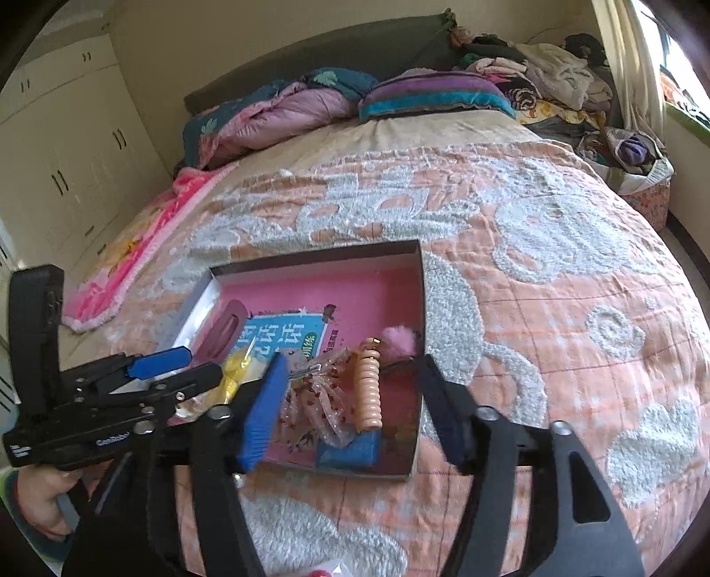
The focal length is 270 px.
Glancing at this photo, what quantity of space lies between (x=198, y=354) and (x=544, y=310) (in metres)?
0.360

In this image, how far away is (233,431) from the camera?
6.9cm

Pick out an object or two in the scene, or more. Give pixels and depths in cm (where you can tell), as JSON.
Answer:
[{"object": "pink pompom", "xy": [399, 339], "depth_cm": 20.1}, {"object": "floral bow clip", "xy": [317, 394], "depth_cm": 17.9}, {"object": "blue card", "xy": [284, 333], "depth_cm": 27.9}, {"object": "peach beaded clip", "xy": [370, 391], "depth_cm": 17.6}, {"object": "pink-lined box", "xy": [417, 284]}]

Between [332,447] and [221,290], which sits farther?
[221,290]

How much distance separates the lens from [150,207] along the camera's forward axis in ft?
3.777

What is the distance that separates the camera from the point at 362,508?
152 millimetres

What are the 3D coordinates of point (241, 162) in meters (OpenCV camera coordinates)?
(-0.518, -0.601, 1.087)

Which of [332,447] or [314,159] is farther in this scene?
[314,159]

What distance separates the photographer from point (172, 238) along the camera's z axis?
0.636 meters

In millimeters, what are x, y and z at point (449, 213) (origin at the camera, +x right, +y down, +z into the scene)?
(136, -111, 356)

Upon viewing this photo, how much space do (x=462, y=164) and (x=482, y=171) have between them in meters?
0.052

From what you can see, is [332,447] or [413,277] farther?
[413,277]

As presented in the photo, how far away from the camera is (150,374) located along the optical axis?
6.65 inches

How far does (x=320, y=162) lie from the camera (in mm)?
677

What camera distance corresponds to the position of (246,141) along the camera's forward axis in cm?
106.6

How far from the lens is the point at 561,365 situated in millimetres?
172

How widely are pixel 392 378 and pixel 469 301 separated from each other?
0.356 ft

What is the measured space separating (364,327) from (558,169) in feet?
1.622
